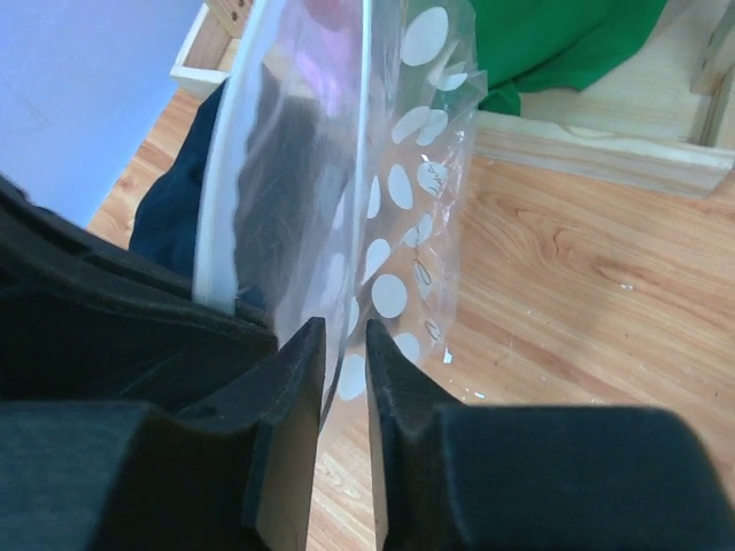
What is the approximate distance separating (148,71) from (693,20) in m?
0.627

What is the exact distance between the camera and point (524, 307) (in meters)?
0.390

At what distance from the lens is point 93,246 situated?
0.112 m

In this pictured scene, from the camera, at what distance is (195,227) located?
1.488 ft

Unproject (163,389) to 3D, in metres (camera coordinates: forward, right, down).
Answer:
(0.122, -0.055, 0.032)

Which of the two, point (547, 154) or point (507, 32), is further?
point (547, 154)

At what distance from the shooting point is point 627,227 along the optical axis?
0.381 metres

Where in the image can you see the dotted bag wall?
(404,185)

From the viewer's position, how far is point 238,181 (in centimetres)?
12.5

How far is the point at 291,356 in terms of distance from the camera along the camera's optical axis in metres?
0.108

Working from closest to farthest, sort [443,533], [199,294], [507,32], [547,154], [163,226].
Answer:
[443,533] → [199,294] → [507,32] → [547,154] → [163,226]

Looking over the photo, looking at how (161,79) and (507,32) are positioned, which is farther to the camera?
(161,79)

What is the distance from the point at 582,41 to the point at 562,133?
12.3 cm

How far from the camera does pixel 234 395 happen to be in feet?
0.273

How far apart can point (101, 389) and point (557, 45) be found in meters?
0.443

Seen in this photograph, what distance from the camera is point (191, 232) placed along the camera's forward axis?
1.482 feet

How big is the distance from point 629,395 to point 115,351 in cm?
37.0

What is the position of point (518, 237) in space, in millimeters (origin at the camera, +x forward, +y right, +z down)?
(407, 141, -33)
